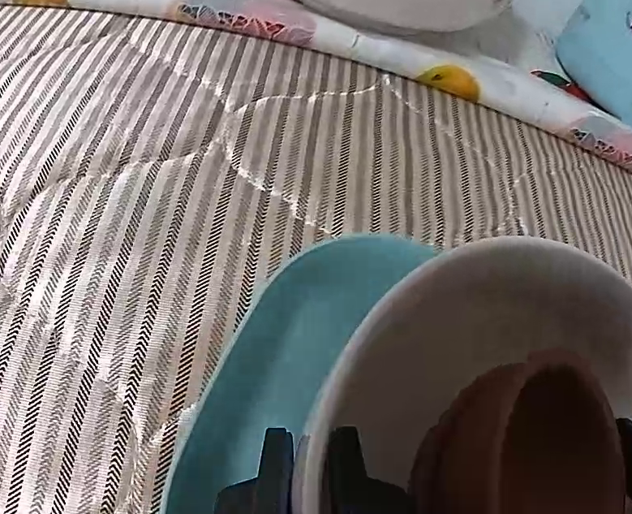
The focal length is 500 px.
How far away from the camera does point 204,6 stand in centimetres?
24.6

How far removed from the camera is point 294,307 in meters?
0.139

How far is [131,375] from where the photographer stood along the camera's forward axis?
0.154 m

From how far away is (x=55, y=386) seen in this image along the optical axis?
14.4cm

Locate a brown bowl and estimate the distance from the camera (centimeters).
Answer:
(536,467), 11.8 centimeters

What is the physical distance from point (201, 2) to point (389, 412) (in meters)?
0.234

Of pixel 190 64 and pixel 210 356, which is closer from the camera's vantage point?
pixel 210 356

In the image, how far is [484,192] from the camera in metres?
0.247

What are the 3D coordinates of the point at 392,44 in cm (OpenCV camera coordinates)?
(4.3, -12.2, 26.4)

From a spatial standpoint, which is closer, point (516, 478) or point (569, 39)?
point (516, 478)

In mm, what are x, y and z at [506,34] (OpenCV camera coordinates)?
(159, -191, 370)

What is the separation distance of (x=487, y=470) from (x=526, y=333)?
0.060 meters

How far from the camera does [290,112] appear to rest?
0.238 m

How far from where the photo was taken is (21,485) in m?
0.124

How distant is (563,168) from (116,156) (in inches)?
10.05

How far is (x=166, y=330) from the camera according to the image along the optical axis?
0.165 m

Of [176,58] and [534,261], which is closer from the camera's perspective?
[534,261]

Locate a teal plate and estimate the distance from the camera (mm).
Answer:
(285, 337), 134 mm

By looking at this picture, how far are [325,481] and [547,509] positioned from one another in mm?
70
